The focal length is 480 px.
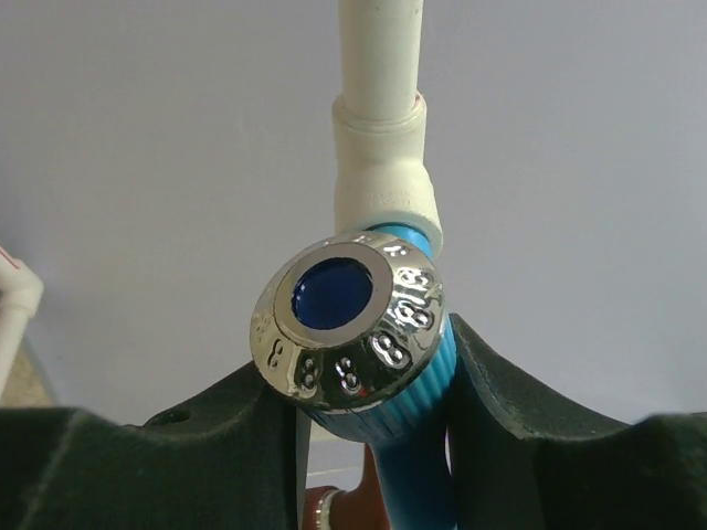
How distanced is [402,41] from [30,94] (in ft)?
1.50

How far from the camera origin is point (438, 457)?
0.11 m

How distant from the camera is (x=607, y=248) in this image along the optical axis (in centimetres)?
57.2

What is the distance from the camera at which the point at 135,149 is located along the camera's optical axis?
19.35 inches

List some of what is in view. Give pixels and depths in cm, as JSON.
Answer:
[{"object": "white tee", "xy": [383, 177], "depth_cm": 16.4}, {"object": "blue faucet", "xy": [347, 331], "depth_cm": 8.5}]

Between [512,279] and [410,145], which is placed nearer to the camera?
[410,145]

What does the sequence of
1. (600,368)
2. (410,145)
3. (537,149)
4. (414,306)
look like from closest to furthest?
(414,306)
(410,145)
(537,149)
(600,368)

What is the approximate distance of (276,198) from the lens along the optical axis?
528 mm

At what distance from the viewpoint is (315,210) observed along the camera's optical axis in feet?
1.77

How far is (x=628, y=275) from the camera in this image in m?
0.60

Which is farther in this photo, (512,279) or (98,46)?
(512,279)

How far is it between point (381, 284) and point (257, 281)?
1.641 ft

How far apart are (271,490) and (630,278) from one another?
0.64 m

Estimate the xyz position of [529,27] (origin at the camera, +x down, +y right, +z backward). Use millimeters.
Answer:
(-222, 164, -439)

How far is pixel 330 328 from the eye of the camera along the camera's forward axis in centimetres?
8.9

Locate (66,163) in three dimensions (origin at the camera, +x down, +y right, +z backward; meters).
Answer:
(-0.100, -0.283, -0.492)

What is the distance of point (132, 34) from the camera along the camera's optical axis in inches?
17.50

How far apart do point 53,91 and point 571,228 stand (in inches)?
21.90
